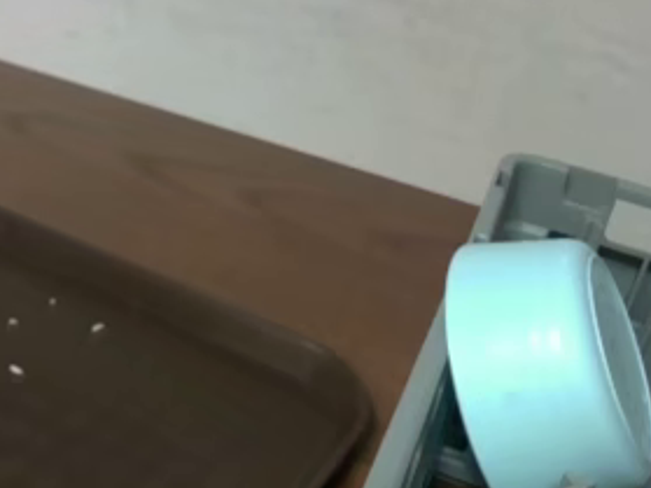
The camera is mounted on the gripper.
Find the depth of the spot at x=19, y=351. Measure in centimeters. 36.9
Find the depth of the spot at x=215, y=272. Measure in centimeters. 46.5
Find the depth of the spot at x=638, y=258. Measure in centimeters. 46.0
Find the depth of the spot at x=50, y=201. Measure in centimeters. 51.0
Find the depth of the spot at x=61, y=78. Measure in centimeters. 71.5
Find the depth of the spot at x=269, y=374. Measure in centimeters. 38.1
